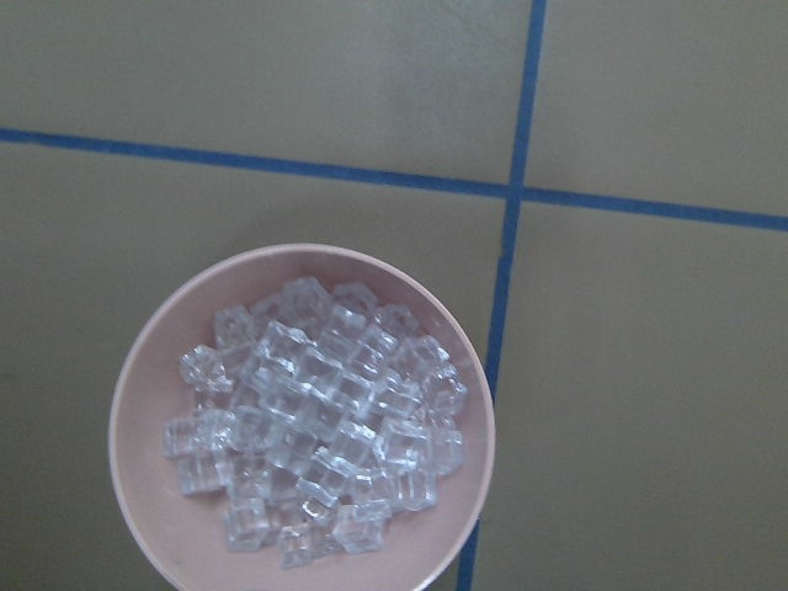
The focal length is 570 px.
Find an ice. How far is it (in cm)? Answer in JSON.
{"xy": [201, 366], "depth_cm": 34.5}
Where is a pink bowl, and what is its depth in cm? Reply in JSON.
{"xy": [179, 532], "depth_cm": 31.9}
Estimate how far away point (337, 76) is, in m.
0.403
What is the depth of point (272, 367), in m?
0.343
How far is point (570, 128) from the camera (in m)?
0.395
